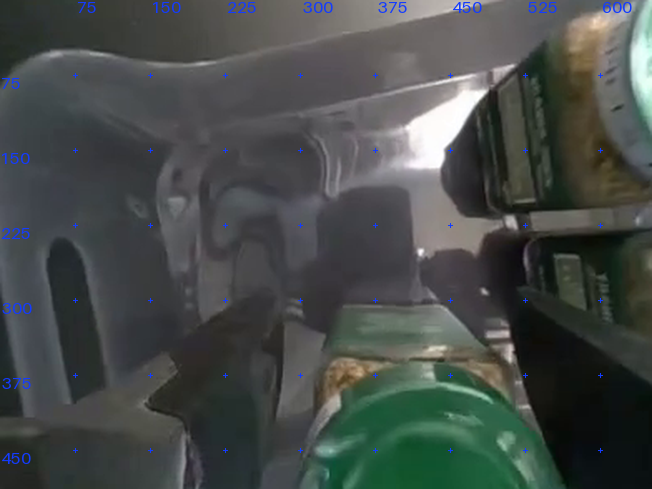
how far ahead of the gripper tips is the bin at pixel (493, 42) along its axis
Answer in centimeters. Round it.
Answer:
11 cm
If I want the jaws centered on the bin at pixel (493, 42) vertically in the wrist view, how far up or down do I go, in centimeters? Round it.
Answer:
Up by 5 cm
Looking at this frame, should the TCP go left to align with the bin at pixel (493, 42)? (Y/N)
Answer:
N
